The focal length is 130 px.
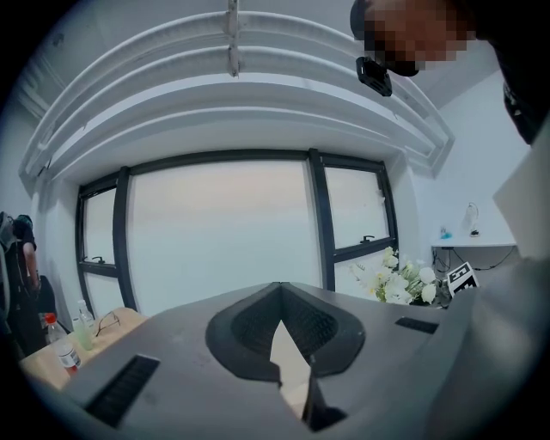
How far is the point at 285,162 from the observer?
3.305 ft

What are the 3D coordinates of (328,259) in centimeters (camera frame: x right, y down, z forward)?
(38.6, 29.2, 91.0)

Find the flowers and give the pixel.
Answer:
[394, 279]

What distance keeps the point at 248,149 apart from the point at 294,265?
933mm

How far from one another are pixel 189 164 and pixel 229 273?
2.850ft

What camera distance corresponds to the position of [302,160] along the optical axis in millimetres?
1026

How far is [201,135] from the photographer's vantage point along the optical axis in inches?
25.97

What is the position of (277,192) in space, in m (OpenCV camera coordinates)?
(0.003, -0.203, 0.962)

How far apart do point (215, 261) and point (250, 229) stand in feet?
1.094

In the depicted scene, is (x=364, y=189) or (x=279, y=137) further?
(x=364, y=189)

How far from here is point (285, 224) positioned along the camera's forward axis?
37.21 inches

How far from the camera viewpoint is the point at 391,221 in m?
1.105

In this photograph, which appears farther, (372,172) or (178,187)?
(372,172)

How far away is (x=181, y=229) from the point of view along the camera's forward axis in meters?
0.797

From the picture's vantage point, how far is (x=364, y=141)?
0.836 metres

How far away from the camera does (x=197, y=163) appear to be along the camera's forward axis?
86.0 centimetres

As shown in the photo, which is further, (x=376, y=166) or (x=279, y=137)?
(x=376, y=166)

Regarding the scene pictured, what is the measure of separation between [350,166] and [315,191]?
466 millimetres
